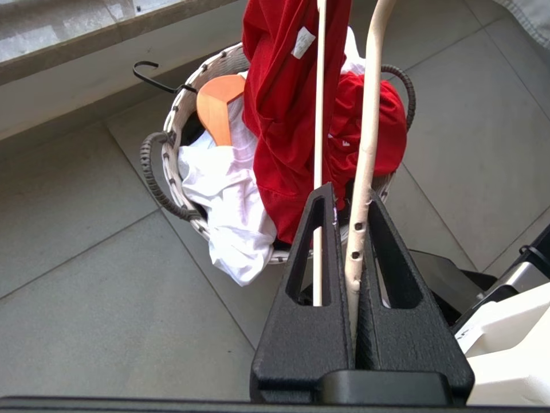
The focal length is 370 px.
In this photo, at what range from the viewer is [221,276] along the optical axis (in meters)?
0.855

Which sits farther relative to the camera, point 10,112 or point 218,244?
point 10,112

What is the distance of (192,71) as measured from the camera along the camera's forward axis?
912 mm

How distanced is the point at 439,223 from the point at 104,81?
872 mm

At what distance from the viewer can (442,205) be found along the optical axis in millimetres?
1011

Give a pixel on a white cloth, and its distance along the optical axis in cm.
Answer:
(228, 190), 54.6 cm

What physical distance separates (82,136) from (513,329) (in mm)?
881

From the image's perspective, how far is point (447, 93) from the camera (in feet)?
3.609

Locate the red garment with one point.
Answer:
(286, 86)

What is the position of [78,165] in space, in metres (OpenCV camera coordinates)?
(-0.419, -0.088, 0.849)

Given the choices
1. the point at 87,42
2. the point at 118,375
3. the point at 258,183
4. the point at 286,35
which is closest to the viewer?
the point at 286,35

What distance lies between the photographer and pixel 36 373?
74.8 cm

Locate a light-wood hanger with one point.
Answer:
(217, 104)

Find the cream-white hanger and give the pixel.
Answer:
(369, 115)

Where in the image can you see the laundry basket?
[176, 115]

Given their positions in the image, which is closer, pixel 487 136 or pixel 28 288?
pixel 28 288

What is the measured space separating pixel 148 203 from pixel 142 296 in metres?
0.203

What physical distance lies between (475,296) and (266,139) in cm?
53.2

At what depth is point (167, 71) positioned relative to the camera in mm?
856

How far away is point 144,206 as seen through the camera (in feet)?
2.816

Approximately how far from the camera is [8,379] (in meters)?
0.738

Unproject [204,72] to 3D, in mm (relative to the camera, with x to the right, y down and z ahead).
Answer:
(-106, -205, 587)
